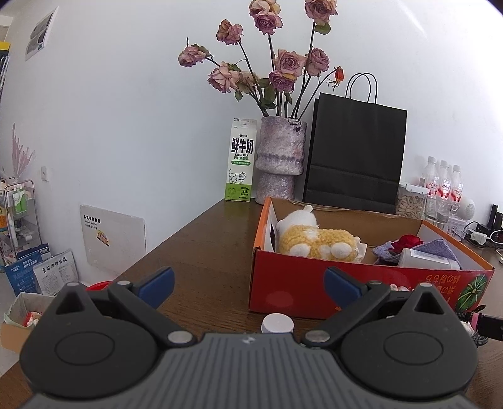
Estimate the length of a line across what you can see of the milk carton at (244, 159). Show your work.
Real size ≈ 7.0 cm
Opposite edges: (228, 158), (254, 161)
Apparent size = sqrt((254 - 228)^2 + (161 - 158)^2) = 26 px
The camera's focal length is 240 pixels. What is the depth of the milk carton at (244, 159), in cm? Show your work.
Distance = focal length * real size / apparent size = 240 * 7.0 / 26 = 64.6 cm
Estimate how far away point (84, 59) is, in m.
0.733
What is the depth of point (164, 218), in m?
0.833
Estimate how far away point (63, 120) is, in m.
0.838
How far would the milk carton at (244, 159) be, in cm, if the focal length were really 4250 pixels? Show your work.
Distance = focal length * real size / apparent size = 4250 * 7.0 / 26 = 1144.2 cm
